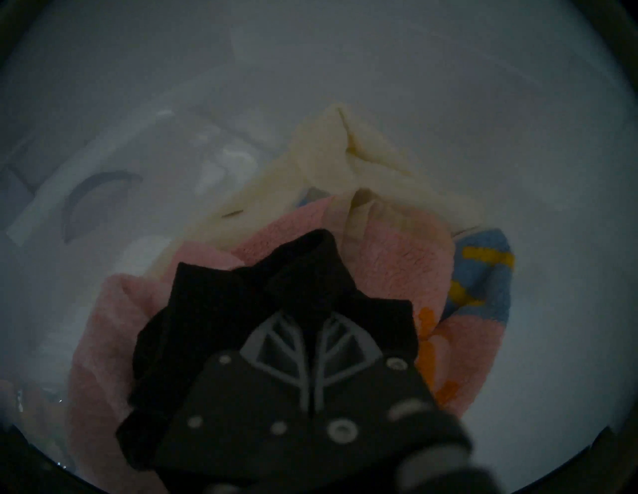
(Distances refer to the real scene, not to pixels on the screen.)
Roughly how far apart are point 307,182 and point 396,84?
273mm

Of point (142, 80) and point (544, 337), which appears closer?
point (544, 337)

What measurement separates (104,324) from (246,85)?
49.8 cm

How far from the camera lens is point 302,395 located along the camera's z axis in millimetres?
66

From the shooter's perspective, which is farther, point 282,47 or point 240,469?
point 282,47

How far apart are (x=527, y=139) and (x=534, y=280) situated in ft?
0.645

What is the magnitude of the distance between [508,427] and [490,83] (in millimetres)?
408

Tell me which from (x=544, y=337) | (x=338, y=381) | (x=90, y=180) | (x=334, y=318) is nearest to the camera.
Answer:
(x=338, y=381)

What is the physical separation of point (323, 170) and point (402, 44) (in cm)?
25.9

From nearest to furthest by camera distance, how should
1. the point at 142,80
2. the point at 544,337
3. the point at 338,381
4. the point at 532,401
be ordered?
the point at 338,381
the point at 532,401
the point at 544,337
the point at 142,80

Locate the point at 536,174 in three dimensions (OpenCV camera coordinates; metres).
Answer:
(0.333, -0.104, 0.311)

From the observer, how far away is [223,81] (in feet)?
1.534

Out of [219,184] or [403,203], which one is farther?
[219,184]

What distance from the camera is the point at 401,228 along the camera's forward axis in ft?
0.606

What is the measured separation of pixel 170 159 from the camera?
1.090 ft

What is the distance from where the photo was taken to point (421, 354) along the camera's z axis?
15.3cm

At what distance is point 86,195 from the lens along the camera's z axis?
299 mm

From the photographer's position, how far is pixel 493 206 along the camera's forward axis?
0.321 metres

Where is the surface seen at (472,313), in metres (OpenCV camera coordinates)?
(0.113, 0.051, 0.164)

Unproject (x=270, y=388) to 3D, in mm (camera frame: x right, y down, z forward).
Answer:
(-12, 40, 63)

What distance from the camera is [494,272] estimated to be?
0.176 m

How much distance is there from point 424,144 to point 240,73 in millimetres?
417

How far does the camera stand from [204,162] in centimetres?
32.9
